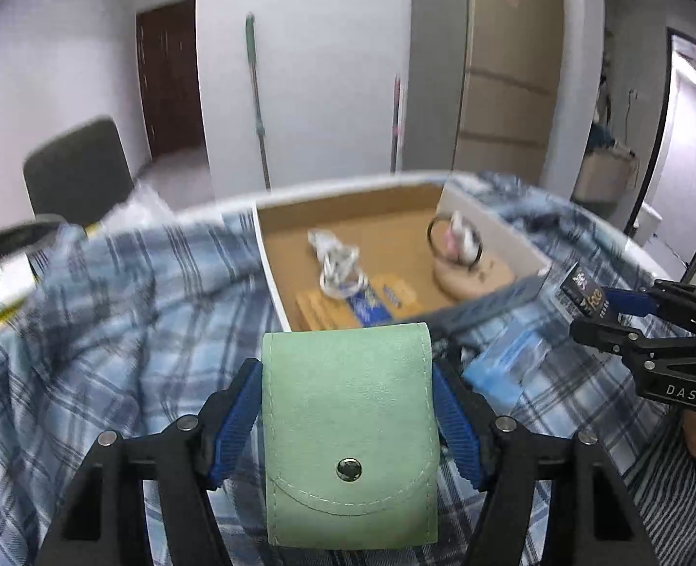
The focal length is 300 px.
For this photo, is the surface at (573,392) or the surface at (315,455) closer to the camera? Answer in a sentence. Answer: Measured from the camera, the closer of the surface at (573,392) and the surface at (315,455) is the surface at (315,455).
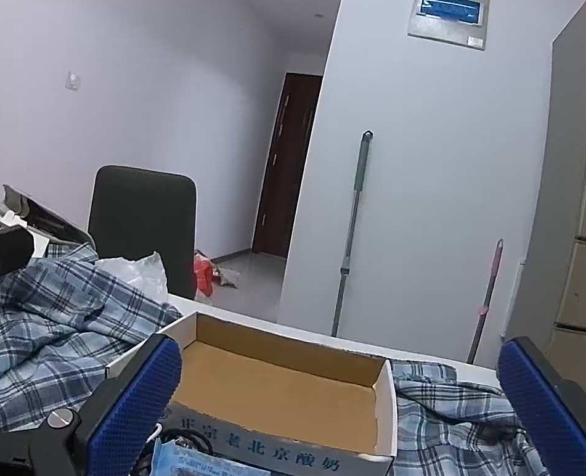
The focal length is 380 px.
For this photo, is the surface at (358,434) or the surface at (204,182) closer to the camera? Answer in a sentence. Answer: Measured from the camera, the closer of the surface at (358,434) and the surface at (204,182) is the surface at (358,434).
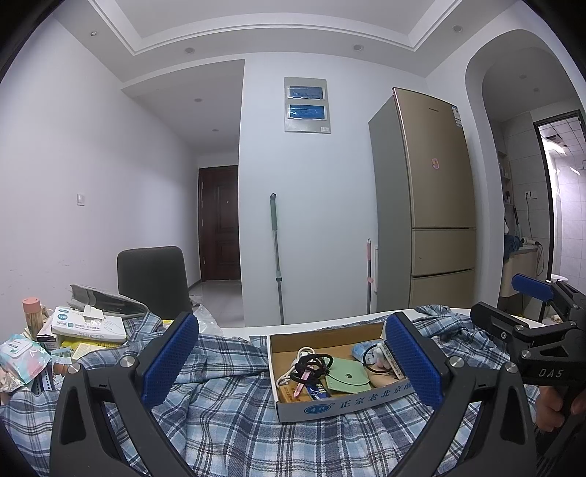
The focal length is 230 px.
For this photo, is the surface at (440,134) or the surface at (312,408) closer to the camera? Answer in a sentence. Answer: Measured from the camera, the closer of the surface at (440,134) and the surface at (312,408) is the surface at (312,408).
